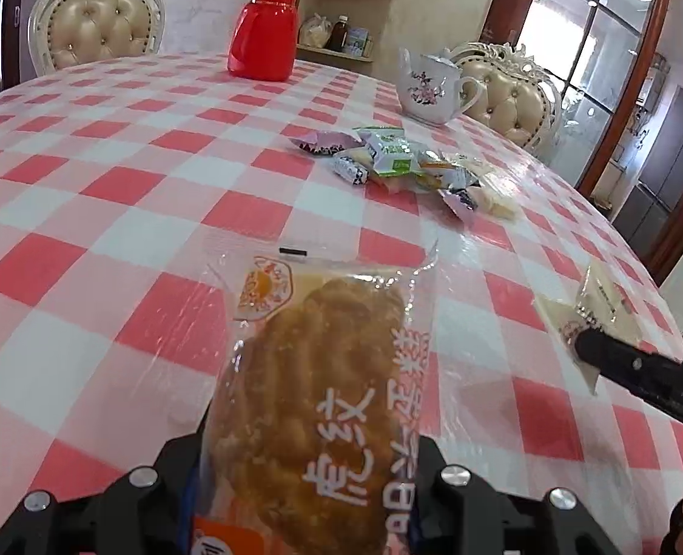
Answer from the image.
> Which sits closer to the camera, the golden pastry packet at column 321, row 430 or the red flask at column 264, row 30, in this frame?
golden pastry packet
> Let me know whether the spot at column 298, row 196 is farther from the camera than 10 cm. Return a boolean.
true
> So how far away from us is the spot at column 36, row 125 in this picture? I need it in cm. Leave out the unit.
32.9
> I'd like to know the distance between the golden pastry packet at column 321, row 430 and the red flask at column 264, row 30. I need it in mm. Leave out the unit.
761
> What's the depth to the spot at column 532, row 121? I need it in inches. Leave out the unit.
50.5
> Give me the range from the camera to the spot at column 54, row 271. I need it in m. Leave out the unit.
0.174
